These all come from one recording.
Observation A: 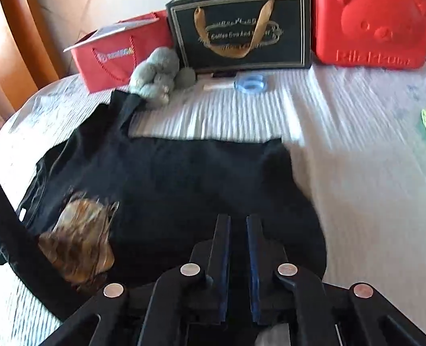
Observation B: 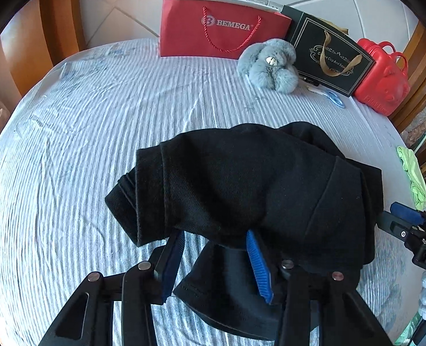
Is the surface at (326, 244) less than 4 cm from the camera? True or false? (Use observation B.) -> False
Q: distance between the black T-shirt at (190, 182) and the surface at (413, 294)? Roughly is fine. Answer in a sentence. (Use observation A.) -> The real-world distance between the black T-shirt at (190, 182) and the surface at (413, 294) is approximately 31 cm.
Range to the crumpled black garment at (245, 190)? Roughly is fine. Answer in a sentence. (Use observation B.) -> The z-distance from the camera to the crumpled black garment at (245, 190) is 11 cm.
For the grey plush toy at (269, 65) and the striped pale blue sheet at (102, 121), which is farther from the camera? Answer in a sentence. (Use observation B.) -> Of the grey plush toy at (269, 65) and the striped pale blue sheet at (102, 121), the camera is farther from the grey plush toy.
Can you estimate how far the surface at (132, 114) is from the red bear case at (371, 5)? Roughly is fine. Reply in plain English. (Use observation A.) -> Straight-line distance, the red bear case at (371, 5) to the surface at (132, 114): 50 cm.
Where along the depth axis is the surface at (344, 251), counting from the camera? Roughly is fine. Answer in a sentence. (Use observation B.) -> The surface at (344, 251) sits 10 cm from the camera.
